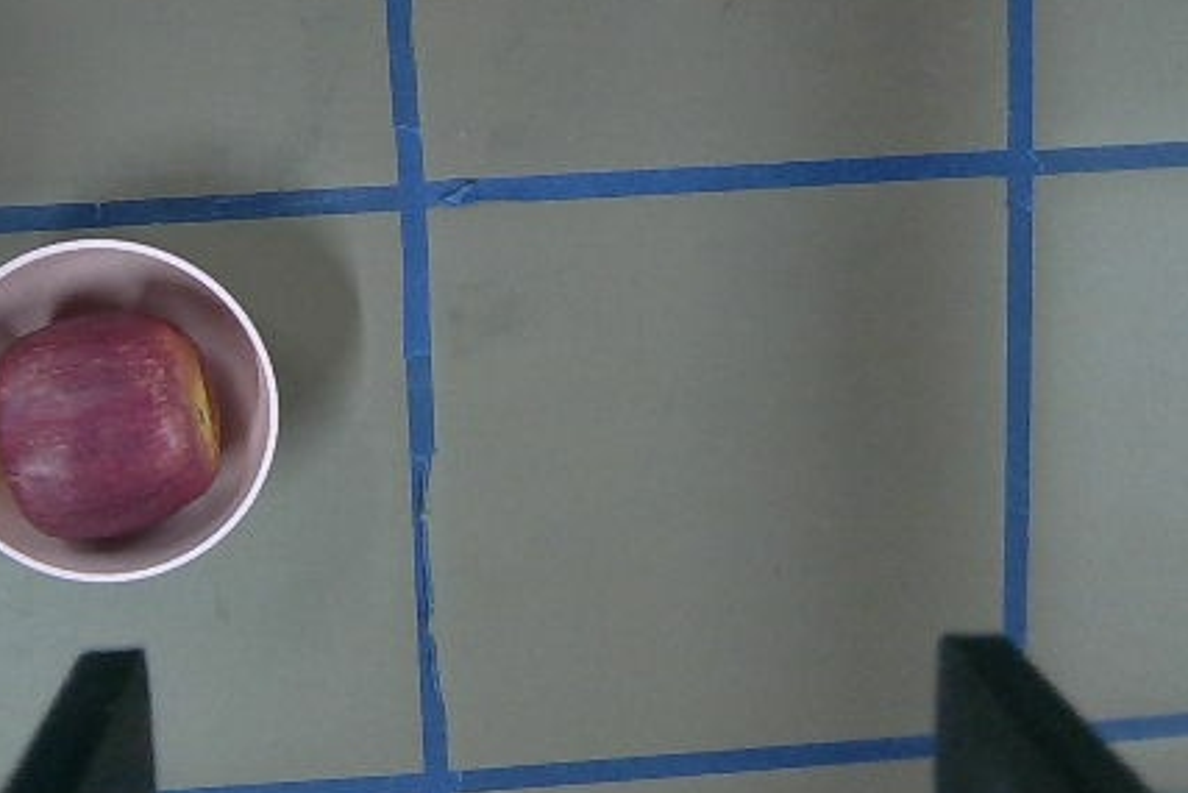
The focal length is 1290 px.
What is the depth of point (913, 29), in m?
0.494
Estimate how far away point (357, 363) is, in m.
0.499
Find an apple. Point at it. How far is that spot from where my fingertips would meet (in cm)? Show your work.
Where the fingertips would meet: at (535, 672), depth ~ 16.0 cm
Apple: at (104, 413), depth ~ 43.3 cm
Forward = object depth - fingertip depth = 43.3 - 16.0 = 27.3 cm
Right of the fingertips ~ -12.4 cm
Down from the fingertips ~ 1.1 cm
Total distance = sqrt(forward**2 + right**2 + down**2) = sqrt(27.3**2 + (-12.4)**2 + 1.1**2) = 30.0 cm
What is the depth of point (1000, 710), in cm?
13.0
